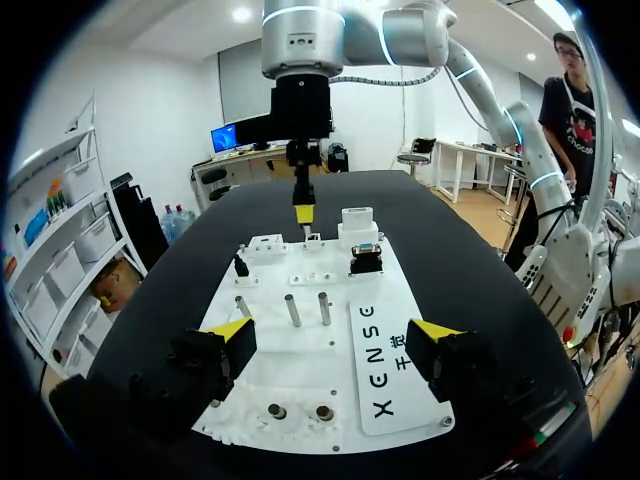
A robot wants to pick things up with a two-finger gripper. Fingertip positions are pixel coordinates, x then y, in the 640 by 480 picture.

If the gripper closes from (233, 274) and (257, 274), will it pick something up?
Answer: Yes

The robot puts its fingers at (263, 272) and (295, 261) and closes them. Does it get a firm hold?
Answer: No

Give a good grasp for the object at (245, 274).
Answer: [[228, 279], [259, 268]]

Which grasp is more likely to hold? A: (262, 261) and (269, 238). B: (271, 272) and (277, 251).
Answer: A

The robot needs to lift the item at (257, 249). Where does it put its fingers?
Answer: [[246, 255], [287, 242]]

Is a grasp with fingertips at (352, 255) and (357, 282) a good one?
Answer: Yes

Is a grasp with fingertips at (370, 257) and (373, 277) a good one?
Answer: Yes

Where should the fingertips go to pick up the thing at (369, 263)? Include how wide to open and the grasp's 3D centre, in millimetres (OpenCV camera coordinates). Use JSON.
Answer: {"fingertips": [[338, 271], [393, 265]], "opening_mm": 70, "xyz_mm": [45, 30, 255]}

